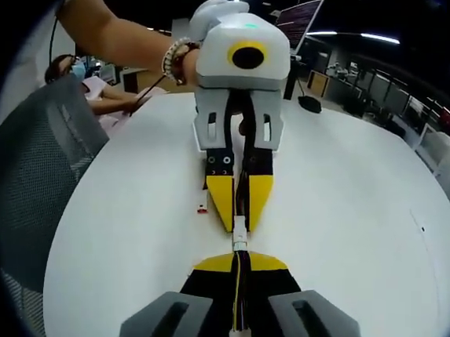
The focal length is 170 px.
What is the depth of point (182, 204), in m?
0.17
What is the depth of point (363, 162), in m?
0.27
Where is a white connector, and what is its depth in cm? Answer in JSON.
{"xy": [239, 241], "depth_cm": 13.3}
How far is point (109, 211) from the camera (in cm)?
14.6
